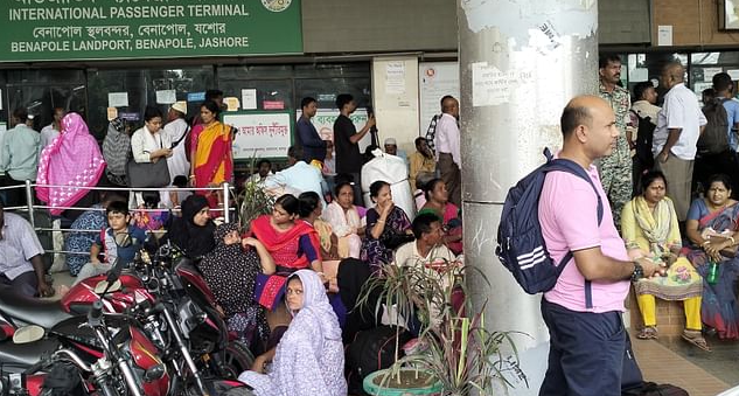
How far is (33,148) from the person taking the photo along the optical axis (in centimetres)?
1058

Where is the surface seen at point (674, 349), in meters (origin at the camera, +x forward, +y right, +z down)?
(6.86, 2.40, 1.20)

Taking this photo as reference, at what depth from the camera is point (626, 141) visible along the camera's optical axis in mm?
7665

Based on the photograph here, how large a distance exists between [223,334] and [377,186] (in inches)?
126

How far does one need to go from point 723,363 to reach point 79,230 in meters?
6.01

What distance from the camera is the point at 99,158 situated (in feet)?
31.7

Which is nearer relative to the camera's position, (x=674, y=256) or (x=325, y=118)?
(x=674, y=256)

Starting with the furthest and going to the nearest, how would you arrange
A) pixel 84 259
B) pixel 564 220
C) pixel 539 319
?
pixel 84 259, pixel 539 319, pixel 564 220

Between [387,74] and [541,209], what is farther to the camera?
[387,74]

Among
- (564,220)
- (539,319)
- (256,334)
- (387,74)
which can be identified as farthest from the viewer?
(387,74)

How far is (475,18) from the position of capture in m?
4.80

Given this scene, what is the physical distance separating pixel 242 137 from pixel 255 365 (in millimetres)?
6572

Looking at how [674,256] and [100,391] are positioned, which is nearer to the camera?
[100,391]

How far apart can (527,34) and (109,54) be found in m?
7.77

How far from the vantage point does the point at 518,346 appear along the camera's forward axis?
4.68 m

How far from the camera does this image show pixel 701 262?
278 inches

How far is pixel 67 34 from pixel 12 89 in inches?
50.5

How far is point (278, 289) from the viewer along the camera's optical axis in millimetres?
6228

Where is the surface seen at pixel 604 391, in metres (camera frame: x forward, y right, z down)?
(3.41, 0.92, 0.76)

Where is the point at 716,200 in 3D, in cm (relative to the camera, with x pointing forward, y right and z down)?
(733, 292, 2)

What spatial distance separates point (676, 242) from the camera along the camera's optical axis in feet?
23.7

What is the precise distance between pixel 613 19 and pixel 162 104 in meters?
6.25

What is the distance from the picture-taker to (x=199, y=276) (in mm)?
5362
